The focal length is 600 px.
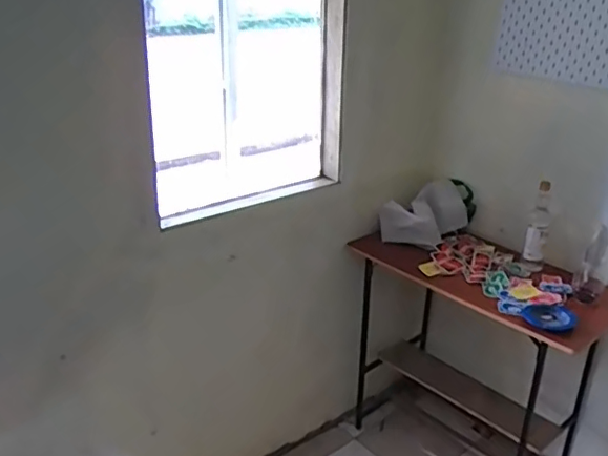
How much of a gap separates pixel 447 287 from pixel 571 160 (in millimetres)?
502

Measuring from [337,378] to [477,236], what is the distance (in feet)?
2.218

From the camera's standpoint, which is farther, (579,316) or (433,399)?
(433,399)

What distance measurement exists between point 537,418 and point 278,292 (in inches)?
32.92

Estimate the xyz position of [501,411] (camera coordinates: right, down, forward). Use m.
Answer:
(0.613, 0.569, 1.842)

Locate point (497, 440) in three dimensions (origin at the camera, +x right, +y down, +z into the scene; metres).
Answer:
(0.661, 0.728, 2.029)

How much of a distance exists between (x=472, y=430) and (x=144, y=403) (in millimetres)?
1120

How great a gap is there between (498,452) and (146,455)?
1138 mm

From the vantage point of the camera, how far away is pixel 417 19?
1.781 m

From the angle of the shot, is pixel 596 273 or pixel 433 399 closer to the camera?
pixel 596 273

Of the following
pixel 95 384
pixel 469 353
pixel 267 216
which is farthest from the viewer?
pixel 469 353

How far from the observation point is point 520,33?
1686 millimetres

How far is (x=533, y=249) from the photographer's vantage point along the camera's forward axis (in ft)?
5.849

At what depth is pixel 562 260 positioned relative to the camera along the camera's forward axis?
5.443 ft

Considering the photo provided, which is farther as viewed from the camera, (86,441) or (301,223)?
(301,223)

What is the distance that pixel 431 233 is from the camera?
72.80 inches

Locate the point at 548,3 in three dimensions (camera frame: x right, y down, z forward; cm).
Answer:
(67.4, -61.8, 162.8)

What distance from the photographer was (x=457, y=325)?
2.152m

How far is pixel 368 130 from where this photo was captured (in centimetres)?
182.9

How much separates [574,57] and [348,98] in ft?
2.082

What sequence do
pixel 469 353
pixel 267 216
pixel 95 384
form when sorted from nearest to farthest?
pixel 95 384 → pixel 267 216 → pixel 469 353

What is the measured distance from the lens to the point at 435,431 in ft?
6.840

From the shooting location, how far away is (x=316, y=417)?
208.3 centimetres
